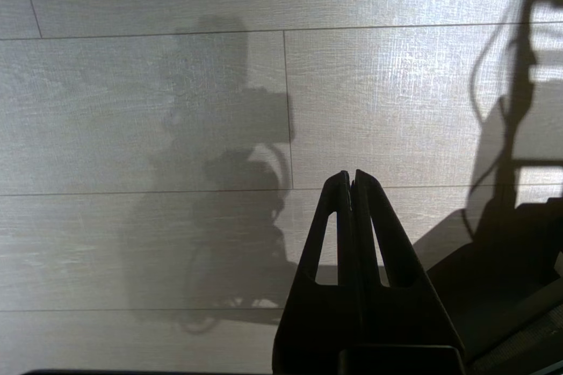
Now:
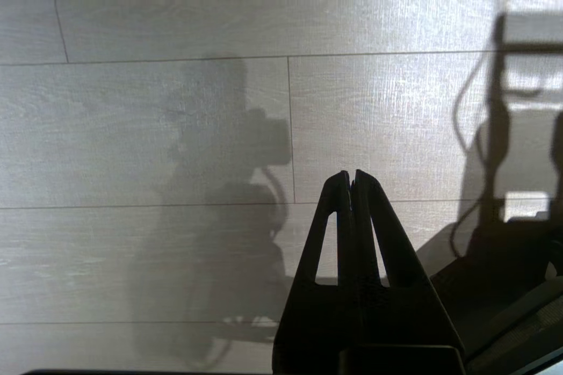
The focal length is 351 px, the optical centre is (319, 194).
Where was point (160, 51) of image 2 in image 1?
[143, 24]
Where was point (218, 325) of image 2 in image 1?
[216, 313]
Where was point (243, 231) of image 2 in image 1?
[239, 218]
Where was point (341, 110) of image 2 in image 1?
[342, 89]
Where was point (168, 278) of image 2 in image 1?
[163, 266]
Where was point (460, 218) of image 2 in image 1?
[467, 204]
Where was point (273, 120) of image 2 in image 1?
[268, 100]
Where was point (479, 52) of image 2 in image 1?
[494, 25]
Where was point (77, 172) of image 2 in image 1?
[61, 157]
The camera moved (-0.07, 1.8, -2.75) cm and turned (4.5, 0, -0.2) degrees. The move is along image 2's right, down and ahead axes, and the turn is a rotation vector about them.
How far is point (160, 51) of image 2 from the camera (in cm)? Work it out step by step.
Same point in image 1: (143, 24)
Lens distortion: small
Corrected for the turn = (143, 24) rotated by (-4.5, 0, 0.2) degrees = (149, 56)
Shift in x = 149 − 160 = -11 px
Pixels from centre = 149 − 319 = -170 px
Depth = (focal length × move right − pixels from centre × move ahead) ÷ shift = (351 × (-0.07) − (-170) × (-2.75)) ÷ (-11) = (-24.57 − 467.5) ÷ (-11) = -492.07 ÷ (-11) = 44.7 cm
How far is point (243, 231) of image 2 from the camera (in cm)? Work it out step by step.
Same point in image 1: (239, 218)
Lens distortion: small
Corrected for the turn = (239, 218) rotated by (-4.5, 0, 0.2) degrees = (238, 246)
Shift in y = 246 − 231 = 15 px
Pixels from centre = 246 − 194 = 52 px
Depth = (focal length × move down − pixels from centre × move ahead) ÷ shift = (351 × 1.8 − 52 × (-2.75)) ÷ 15 = (631.8 − (-143)) ÷ 15 = 774.8 ÷ 15 = 51.7 cm
